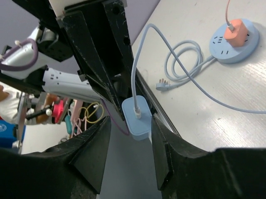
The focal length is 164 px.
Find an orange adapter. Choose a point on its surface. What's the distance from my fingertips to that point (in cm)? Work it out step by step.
Where the fingertips would meet: at (130, 118), depth: about 14.9 cm
Orange adapter: at (236, 33), depth: about 32.9 cm
Ahead = object depth - fingertip depth = 32.9 - 14.9 = 18.0 cm
Right of the fingertips: about 20.9 cm
Down from the fingertips: about -15.2 cm
Straight-line distance = sqrt(ahead^2 + right^2 + down^2) = sqrt(18.0^2 + 20.9^2 + (-15.2)^2) = 31.5 cm
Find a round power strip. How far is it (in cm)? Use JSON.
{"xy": [249, 47], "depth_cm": 35.0}
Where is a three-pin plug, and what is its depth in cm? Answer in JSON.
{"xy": [162, 85], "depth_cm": 52.8}
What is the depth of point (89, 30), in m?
0.168
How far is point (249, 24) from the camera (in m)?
0.353
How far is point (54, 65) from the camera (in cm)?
73.5
